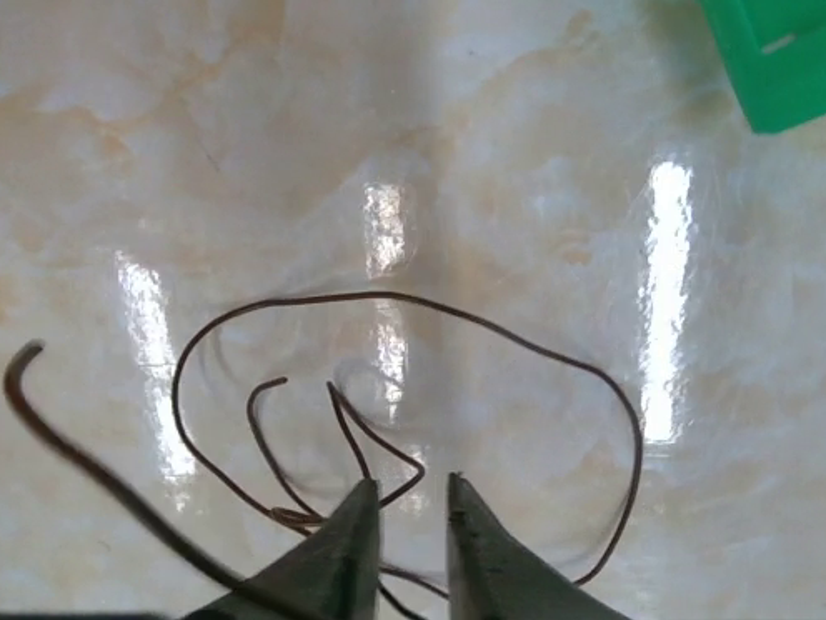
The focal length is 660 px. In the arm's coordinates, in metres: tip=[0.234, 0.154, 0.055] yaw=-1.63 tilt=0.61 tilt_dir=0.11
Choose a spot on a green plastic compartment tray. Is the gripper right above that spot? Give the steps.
Green plastic compartment tray: at (803, 55)
Going straight down, the gripper lands at: (433, 431)
Gap right in the picture: about 0.071 m
Gap up in the picture: about 0.089 m
Picture right, in the arm's axes = (cos(yaw), sin(yaw)) = (cos(-1.63), sin(-1.63)) = (-0.059, -0.998)
Picture up, in the arm's axes = (-sin(yaw), cos(yaw)) = (0.998, -0.059)
Move = gap right * picture right + gap up * picture up = 0.071 * (-0.059, -0.998) + 0.089 * (0.998, -0.059) = (0.085, -0.076) m
New position = tip + move = (0.234, 0.154) + (0.085, -0.076) = (0.319, 0.078) m
Length of the move = sqrt(0.085^2 + (-0.076)^2) = 0.114 m
Lined up (within 0.02 m)? 0.114 >= 0.02, so no
